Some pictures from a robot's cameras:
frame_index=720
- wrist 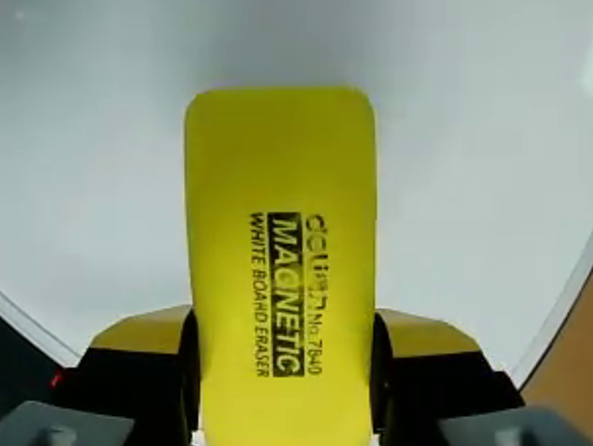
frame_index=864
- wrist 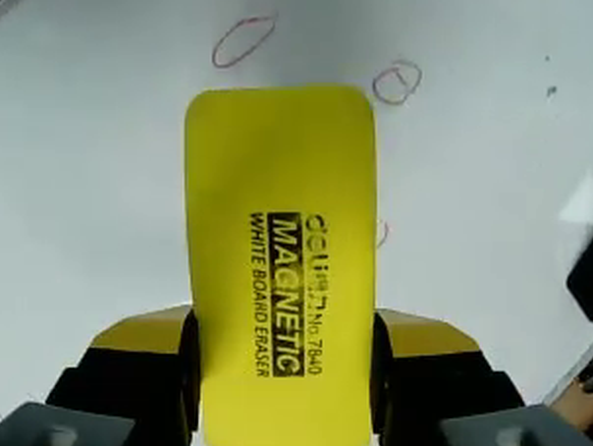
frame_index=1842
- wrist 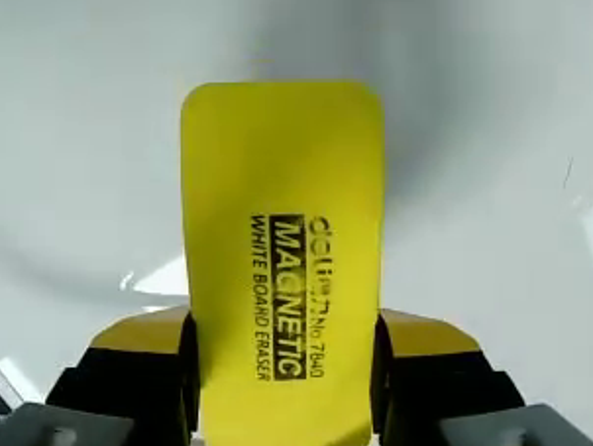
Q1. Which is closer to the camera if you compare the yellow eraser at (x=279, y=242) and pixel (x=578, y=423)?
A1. The yellow eraser at (x=279, y=242)

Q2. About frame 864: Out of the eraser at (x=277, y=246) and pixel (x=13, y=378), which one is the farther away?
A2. Pixel (x=13, y=378)

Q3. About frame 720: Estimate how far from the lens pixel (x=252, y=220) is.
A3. 96 mm

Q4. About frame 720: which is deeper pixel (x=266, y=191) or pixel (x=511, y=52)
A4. Pixel (x=511, y=52)

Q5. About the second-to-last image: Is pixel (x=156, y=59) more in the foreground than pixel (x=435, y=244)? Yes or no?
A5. Yes

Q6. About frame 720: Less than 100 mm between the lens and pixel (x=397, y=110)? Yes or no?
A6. No

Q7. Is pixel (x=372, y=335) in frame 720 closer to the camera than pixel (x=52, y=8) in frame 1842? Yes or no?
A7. Yes

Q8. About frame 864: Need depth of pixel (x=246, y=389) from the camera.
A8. 99 mm

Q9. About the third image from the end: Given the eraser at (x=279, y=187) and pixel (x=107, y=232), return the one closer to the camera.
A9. The eraser at (x=279, y=187)

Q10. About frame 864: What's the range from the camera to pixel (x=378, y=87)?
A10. 272 mm

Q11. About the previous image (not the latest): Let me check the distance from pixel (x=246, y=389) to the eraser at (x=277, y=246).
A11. 38 mm

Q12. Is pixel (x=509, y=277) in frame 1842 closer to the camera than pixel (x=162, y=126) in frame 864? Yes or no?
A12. Yes

